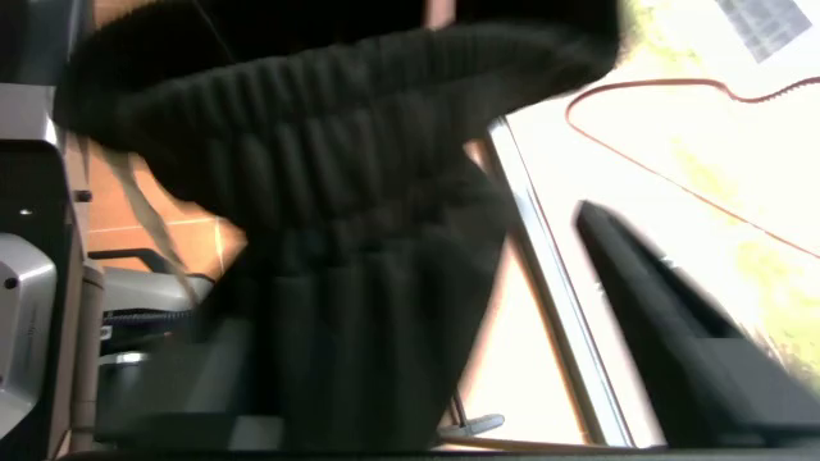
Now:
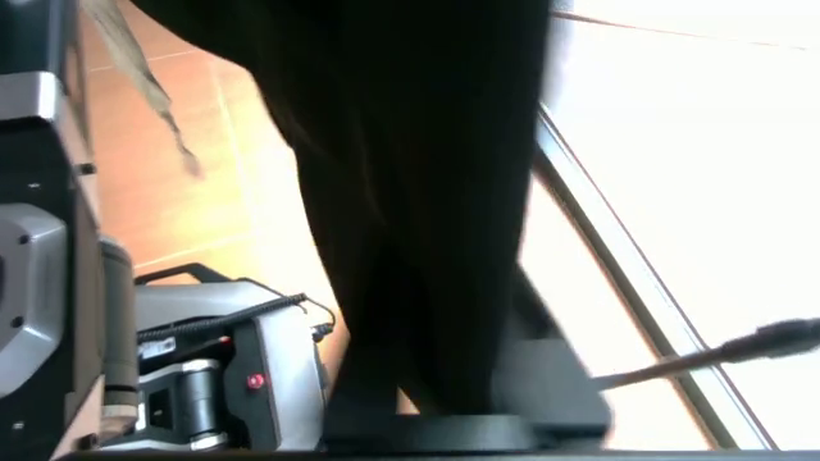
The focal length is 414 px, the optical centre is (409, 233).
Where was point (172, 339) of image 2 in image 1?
[109, 328]
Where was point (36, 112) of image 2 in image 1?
[43, 137]
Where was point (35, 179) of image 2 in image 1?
[28, 206]
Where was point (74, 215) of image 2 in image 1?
[68, 256]
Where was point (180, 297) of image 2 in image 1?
[128, 285]
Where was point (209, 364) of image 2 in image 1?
[142, 357]
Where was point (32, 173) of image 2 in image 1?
[29, 201]
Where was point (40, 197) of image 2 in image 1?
[31, 229]
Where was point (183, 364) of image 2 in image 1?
[117, 356]
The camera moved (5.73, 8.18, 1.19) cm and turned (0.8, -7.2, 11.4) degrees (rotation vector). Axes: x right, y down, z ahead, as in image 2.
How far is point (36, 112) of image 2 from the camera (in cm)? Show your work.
Match in image 1: (43, 137)
Lens distortion: too large to triangulate
Depth ≈ 32.2 cm
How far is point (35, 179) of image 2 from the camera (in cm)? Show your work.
Match in image 1: (28, 206)
Lens distortion: too large to triangulate
Depth ≈ 32.3 cm
